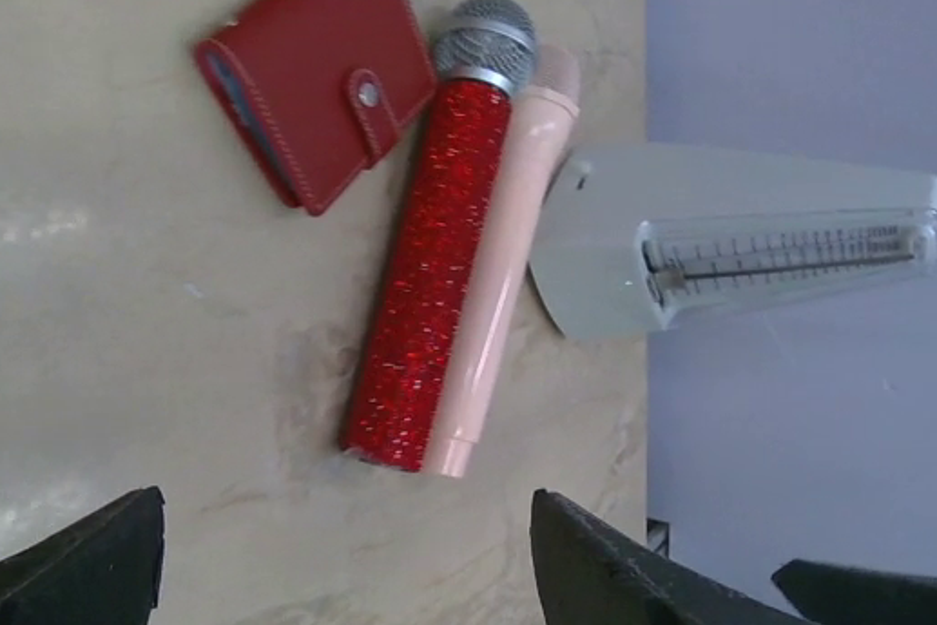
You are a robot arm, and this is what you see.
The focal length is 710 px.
- Of left or right, which half of the picture lacks the wallet?
= right
- If the pale pink tube and the wallet traded places, would the wallet then be on the right or left of the pale pink tube in the photo?
= right
